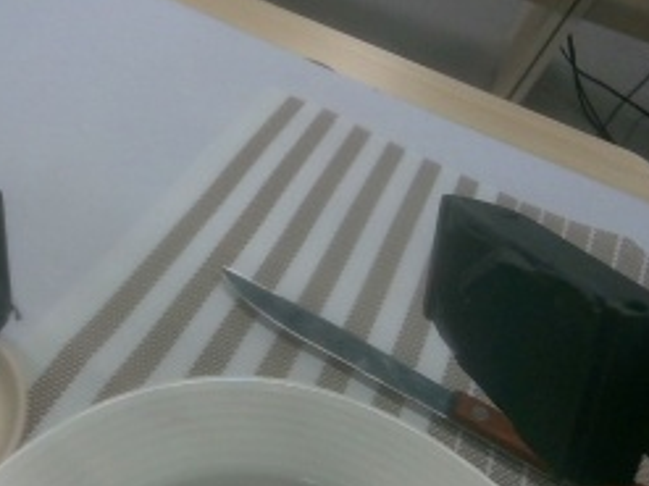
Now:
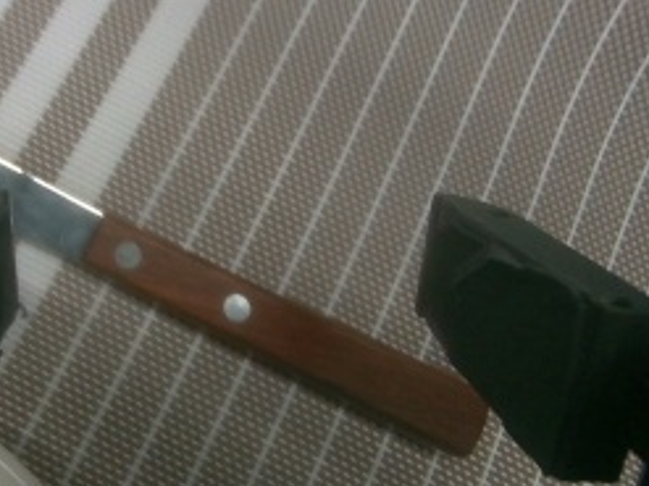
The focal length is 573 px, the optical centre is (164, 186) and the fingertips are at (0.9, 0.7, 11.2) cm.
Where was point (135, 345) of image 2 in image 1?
[488, 468]
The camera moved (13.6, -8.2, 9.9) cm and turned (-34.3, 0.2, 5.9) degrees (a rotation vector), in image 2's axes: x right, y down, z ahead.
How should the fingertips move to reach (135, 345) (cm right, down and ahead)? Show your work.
In image 1: (488, 468)
Lens distortion: small
Corrected for the turn = (488, 468) rotated by (34.3, -0.2, -5.9) degrees = (468, 74)
Shift in x = 468 - 135 = 333 px
Pixels from centre = 468 - 164 = 304 px
Depth = (focal length * move right - pixels from centre * move ahead) / shift = (573 * 13.6 - 304 * 9.9) / 333 = (7792.8 - 3009.6) / 333 = 4783.2 / 333 = 14.4 cm
Right of the camera = (x - centre x) * depth / focal length = (135 - 164) * 14.4 / 573 = -0.7 cm
Down from the camera = (y - centre y) * depth / focal length = (345 - 186) * 14.4 / 573 = 4.0 cm
From the fingertips = (right, down, depth) - fingertips = (-0.7, 4.0, 14.4) - (0.9, 0.7, 11.2) = (-1.6, 3.3, 3.2) cm
If I closed now, would that point be between the fingertips? no
